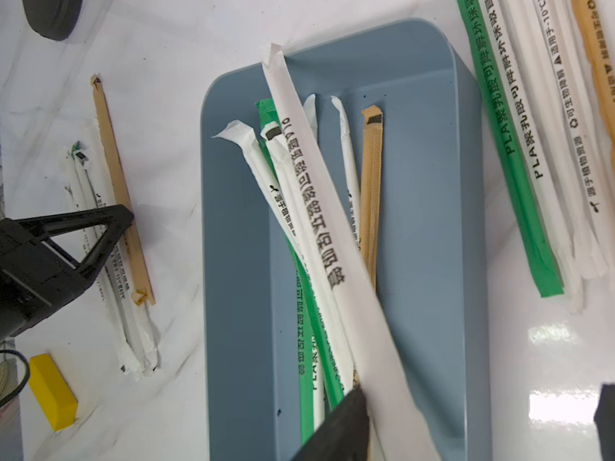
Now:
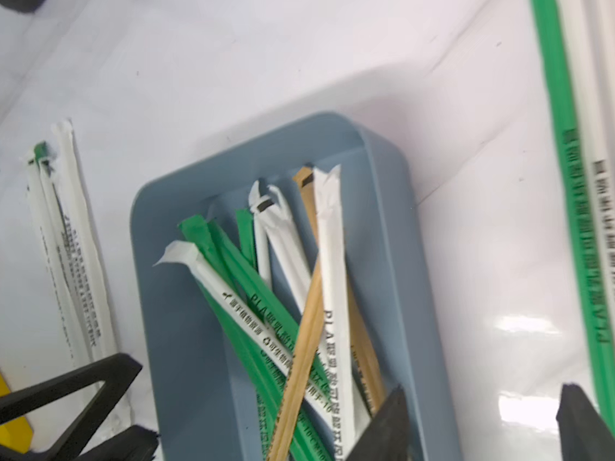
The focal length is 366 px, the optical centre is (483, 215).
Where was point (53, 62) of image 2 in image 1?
[84, 72]
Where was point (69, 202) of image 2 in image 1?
[99, 183]
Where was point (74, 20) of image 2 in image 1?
[98, 32]
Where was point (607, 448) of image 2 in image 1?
on the gripper
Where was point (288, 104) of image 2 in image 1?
[255, 41]
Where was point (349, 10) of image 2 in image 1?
out of view
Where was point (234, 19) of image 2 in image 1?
out of view
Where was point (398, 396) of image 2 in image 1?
on the gripper
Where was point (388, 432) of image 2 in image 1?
on the gripper
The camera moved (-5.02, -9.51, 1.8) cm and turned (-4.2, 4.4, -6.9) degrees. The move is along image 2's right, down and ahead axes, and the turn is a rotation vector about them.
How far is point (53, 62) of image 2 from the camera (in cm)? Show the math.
In image 1: (84, 72)
Lens distortion: small, but non-square pixels can throw off triangulation
Depth ≈ 33.0 cm
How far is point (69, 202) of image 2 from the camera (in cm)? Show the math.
In image 1: (99, 183)
Lens distortion: small
Corrected for the turn = (99, 183) rotated by (4.2, -4.4, 6.9) degrees = (37, 99)
Disparity in y = 99 - 202 = -103 px
Pixels from centre = 99 - 215 = -116 px
Depth = (focal length · move down - pixels from centre · move ahead) / disparity = (366 · (-9.51) - (-116) · 1.8) / (-103) = (-3480.66 - (-208.8)) / (-103) = -3271.86 / (-103) = 31.8 cm
